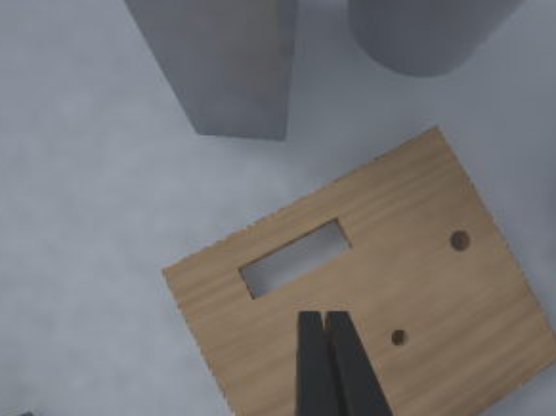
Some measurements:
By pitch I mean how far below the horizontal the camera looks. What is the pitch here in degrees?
79
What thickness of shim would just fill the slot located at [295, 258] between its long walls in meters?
0.011
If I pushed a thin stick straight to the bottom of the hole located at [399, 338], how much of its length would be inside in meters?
0.006
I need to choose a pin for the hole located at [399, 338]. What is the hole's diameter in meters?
0.005
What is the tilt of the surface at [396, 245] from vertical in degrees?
90
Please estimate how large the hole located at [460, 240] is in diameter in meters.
0.007
